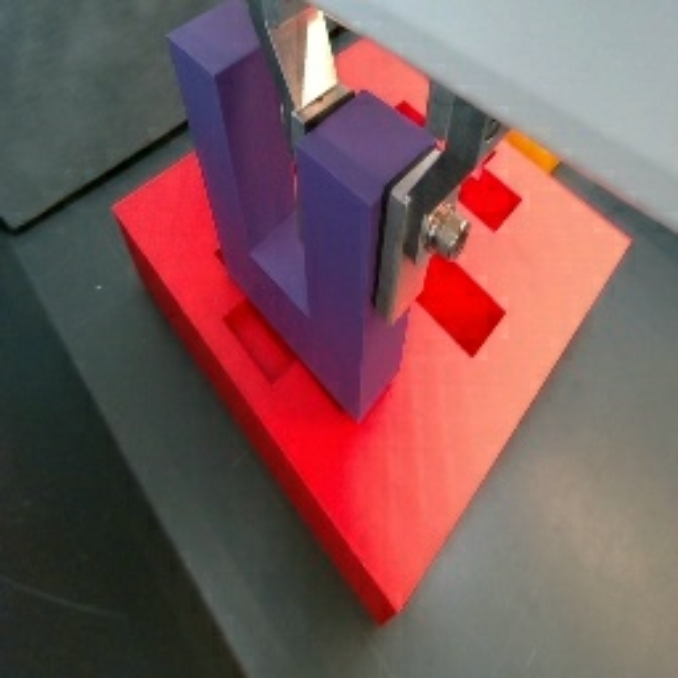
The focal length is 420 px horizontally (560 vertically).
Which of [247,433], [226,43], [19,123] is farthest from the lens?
[19,123]

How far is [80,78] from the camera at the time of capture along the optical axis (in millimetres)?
311

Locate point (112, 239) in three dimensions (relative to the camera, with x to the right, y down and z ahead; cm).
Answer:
(-16.3, -5.7, 30.7)

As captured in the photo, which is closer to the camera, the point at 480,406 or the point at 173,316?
the point at 480,406

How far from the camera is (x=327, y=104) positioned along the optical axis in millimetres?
130

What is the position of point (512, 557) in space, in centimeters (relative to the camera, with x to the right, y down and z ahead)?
(10.1, 9.0, 22.8)

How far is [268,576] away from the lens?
0.22 m

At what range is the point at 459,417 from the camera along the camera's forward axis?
0.668 ft

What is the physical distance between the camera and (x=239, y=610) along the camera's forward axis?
21.0 cm

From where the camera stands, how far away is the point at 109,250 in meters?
0.30

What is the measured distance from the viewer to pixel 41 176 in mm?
304

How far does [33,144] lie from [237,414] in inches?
8.80

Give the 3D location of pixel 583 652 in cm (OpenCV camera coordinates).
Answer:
(13.0, 12.0, 21.1)

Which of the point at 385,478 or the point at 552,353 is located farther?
the point at 552,353

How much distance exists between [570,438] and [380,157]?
21.4 centimetres

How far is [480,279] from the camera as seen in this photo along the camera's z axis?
24.0 centimetres

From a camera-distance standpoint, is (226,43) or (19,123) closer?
(226,43)

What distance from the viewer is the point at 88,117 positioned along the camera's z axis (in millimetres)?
316

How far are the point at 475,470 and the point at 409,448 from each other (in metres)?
0.03

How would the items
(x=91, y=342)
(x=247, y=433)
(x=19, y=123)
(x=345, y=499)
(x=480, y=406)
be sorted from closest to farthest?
(x=345, y=499)
(x=480, y=406)
(x=247, y=433)
(x=91, y=342)
(x=19, y=123)

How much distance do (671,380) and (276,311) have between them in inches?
10.77

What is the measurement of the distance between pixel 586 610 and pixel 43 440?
277mm

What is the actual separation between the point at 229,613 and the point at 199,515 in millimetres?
42
